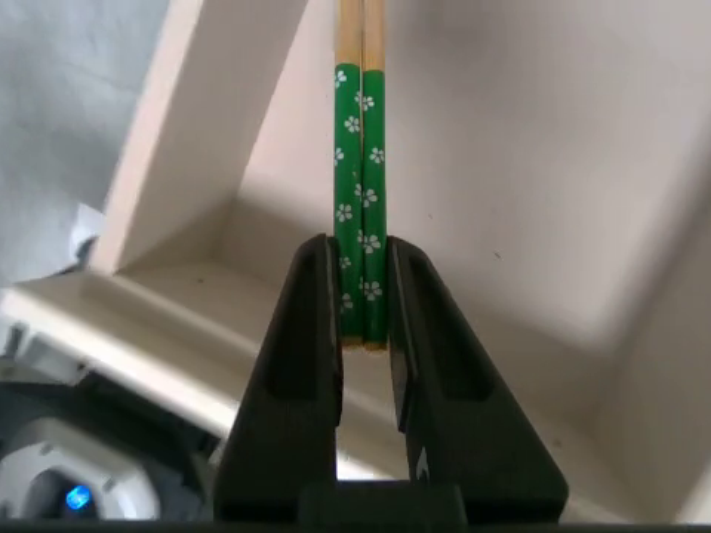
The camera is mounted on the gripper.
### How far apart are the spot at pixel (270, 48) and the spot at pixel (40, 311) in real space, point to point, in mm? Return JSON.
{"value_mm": 240}

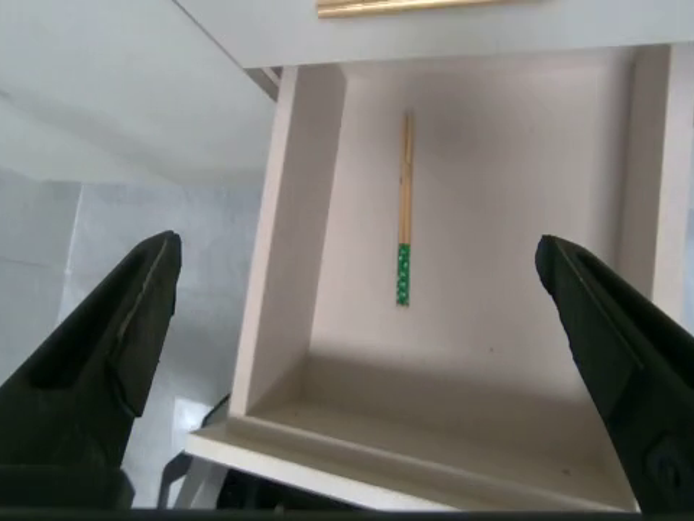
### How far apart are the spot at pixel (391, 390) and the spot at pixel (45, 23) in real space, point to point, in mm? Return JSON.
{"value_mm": 490}

